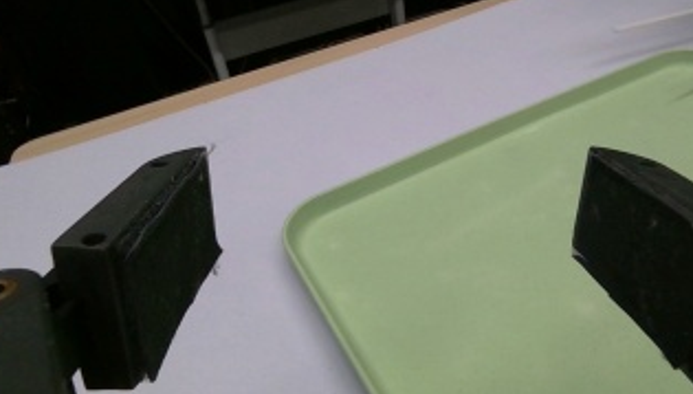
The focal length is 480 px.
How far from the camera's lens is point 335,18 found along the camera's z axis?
176.0 cm

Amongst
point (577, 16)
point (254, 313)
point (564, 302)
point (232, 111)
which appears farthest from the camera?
point (577, 16)

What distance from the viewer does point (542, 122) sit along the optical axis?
0.341 meters

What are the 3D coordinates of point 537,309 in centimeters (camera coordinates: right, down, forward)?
(8.8, 5.1, 21.8)

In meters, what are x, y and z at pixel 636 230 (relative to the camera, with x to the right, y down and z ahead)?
(0.054, 0.006, 0.087)

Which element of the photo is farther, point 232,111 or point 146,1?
point 146,1

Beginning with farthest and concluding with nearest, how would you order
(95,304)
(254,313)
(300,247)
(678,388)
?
1. (300,247)
2. (254,313)
3. (678,388)
4. (95,304)

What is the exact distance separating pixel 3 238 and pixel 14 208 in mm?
37

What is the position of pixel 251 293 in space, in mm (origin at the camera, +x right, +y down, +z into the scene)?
(-50, 51, 259)

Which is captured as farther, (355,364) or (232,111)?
(232,111)

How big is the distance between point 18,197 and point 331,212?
0.256m

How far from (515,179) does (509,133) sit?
0.177 feet

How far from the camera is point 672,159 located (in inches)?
11.31

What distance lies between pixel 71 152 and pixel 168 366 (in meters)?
0.271

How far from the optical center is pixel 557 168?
296 mm

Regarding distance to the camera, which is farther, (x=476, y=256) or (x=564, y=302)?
(x=476, y=256)

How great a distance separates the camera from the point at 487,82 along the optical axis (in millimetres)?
410

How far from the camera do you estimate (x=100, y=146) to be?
1.379 ft

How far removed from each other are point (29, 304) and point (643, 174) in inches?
4.07

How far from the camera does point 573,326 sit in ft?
0.680

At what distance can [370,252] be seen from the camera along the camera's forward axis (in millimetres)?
265

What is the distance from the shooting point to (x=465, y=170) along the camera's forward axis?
1.014ft

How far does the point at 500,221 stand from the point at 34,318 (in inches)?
9.48
